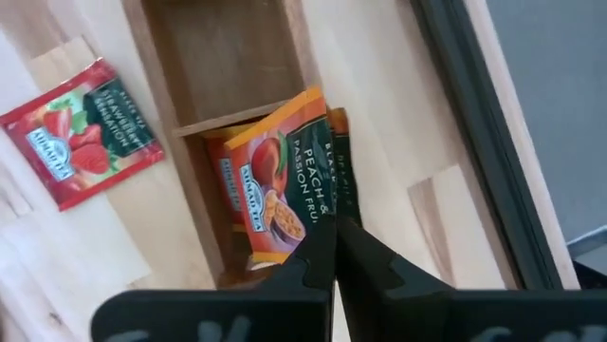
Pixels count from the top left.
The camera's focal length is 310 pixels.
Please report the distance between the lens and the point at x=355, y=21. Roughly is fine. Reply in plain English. The distance between the lens and the point at x=355, y=21 is 19 cm.
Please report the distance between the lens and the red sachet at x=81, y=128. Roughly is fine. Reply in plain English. The distance between the lens and the red sachet at x=81, y=128 is 18 cm.
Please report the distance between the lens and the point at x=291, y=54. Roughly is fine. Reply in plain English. The distance between the lens and the point at x=291, y=54 is 19 cm.
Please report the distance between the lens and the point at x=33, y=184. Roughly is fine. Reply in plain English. The distance between the lens and the point at x=33, y=184 is 19 cm.
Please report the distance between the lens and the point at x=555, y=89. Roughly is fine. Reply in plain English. The distance between the lens and the point at x=555, y=89 is 106 cm.
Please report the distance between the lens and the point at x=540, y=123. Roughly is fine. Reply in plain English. The distance between the lens and the point at x=540, y=123 is 108 cm.
